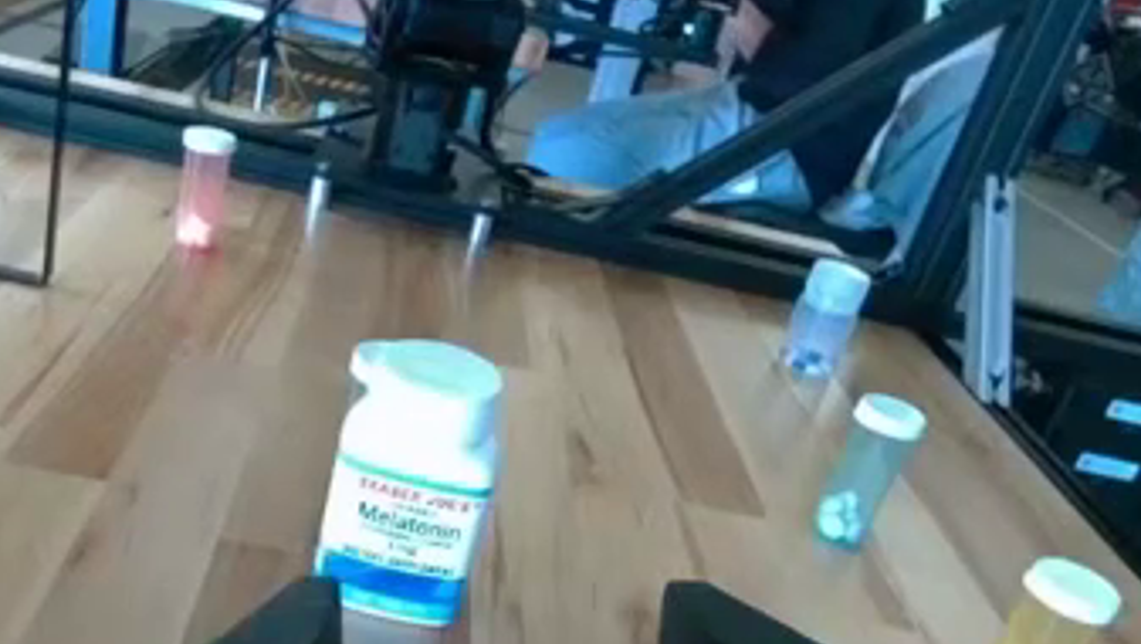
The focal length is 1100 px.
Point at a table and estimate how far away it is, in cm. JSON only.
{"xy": [685, 435], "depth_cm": 53.1}
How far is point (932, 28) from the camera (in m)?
0.670
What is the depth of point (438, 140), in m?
0.710
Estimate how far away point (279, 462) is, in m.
0.428
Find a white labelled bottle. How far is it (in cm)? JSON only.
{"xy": [414, 486], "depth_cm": 33.1}
